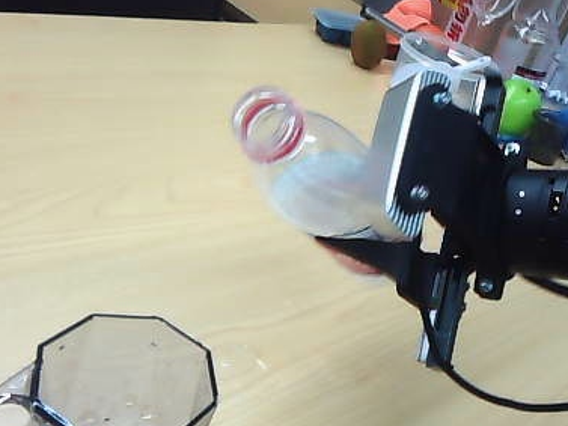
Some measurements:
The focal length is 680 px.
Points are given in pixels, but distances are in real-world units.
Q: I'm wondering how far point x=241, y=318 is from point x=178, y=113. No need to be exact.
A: They're about 0.35 m apart.
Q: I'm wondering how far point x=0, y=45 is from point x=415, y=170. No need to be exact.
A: They're about 0.67 m apart.
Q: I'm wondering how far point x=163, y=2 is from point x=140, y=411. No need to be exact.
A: They're about 1.33 m apart.
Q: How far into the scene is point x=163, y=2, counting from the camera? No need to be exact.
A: Approximately 1.54 m.
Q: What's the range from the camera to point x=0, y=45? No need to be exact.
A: Depth: 0.83 m.
